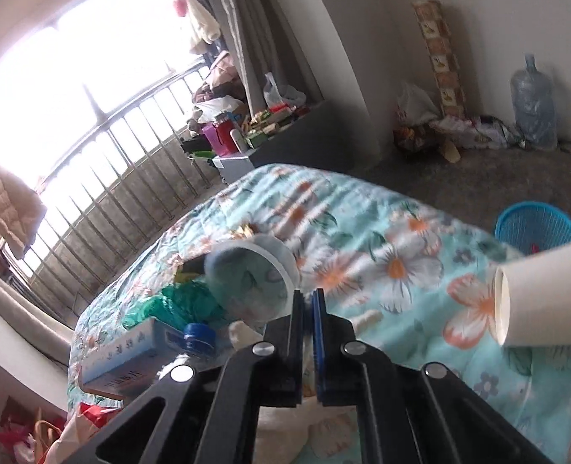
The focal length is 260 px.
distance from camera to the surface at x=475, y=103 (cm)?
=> About 110.9 cm.
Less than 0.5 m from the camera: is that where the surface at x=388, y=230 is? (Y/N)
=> Y
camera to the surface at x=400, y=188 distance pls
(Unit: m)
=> I'd estimate 1.076 m.
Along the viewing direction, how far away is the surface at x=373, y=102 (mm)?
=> 1186 mm, roughly.
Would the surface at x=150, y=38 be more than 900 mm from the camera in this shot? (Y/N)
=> Y
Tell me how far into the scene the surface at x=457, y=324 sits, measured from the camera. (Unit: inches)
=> I'd say 5.4 in.
